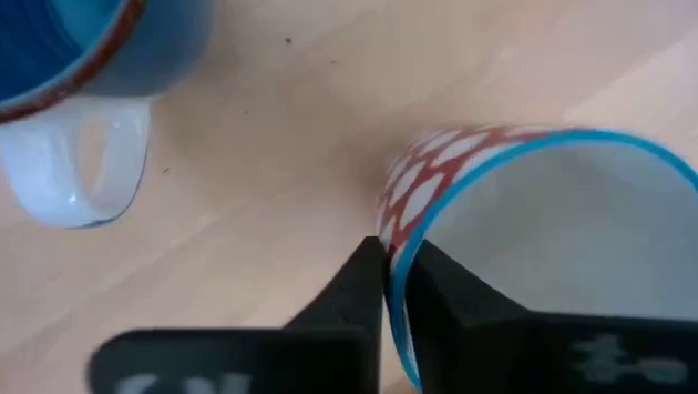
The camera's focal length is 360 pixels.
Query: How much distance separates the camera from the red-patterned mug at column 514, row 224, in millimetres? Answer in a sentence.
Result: Relative to the camera, the red-patterned mug at column 514, row 224 sits at a depth of 148mm.
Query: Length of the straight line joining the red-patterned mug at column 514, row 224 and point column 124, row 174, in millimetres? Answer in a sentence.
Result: The segment joining the red-patterned mug at column 514, row 224 and point column 124, row 174 has a length of 148mm.
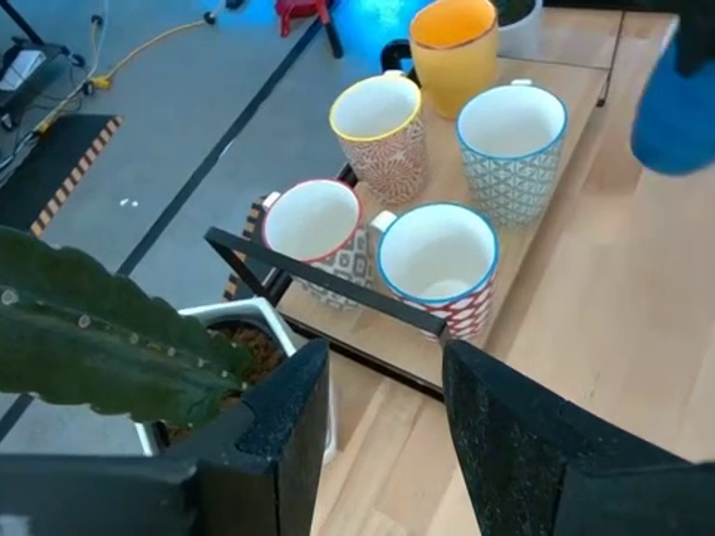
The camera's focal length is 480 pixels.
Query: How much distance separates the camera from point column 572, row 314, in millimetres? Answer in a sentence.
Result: Relative to the camera, point column 572, row 314 sits at a depth of 457mm.
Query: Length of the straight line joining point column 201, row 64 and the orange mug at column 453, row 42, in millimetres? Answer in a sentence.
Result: The segment joining point column 201, row 64 and the orange mug at column 453, row 42 has a length of 2488mm.
